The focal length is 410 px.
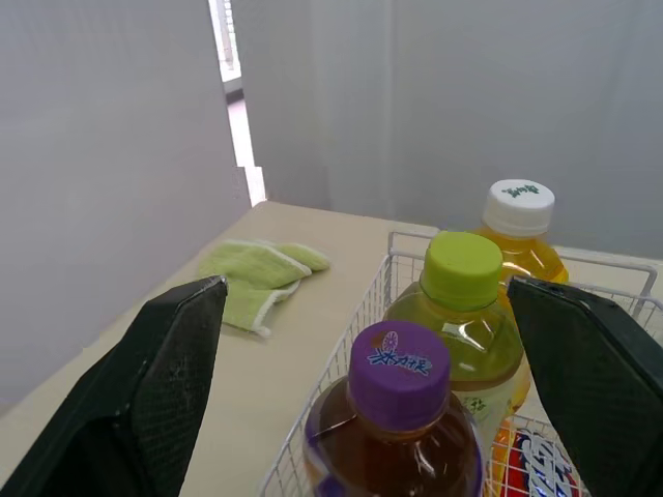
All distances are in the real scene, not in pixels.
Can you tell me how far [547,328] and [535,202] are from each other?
0.416ft

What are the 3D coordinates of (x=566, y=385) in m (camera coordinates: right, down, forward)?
(0.045, 0.026, 0.078)

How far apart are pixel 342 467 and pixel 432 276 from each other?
0.260 feet

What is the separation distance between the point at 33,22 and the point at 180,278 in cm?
39.3

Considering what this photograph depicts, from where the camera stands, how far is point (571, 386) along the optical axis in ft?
0.250

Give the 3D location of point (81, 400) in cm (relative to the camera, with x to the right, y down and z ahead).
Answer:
(-3.6, 2.2, 5.8)

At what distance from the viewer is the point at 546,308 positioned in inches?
3.39

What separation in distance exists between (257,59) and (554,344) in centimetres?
91.9

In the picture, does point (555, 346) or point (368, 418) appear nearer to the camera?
point (555, 346)

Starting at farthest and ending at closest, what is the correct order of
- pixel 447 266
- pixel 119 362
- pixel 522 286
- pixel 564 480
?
1. pixel 564 480
2. pixel 447 266
3. pixel 522 286
4. pixel 119 362

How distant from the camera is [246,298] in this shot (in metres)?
0.536

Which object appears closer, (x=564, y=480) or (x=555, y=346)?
(x=555, y=346)

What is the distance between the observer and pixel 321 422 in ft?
0.442

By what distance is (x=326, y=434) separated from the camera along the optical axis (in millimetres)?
131

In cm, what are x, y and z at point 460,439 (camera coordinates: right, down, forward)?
(4.1, 6.1, 13.0)

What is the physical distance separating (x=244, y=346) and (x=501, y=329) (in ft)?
1.324

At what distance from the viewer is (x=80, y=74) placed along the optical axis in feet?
1.879

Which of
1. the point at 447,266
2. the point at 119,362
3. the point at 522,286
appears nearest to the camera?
the point at 119,362

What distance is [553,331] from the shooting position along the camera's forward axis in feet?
0.270

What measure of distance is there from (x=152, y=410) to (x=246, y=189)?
89.1 centimetres

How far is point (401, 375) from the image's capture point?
0.117 m

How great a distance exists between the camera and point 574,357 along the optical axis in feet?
0.247
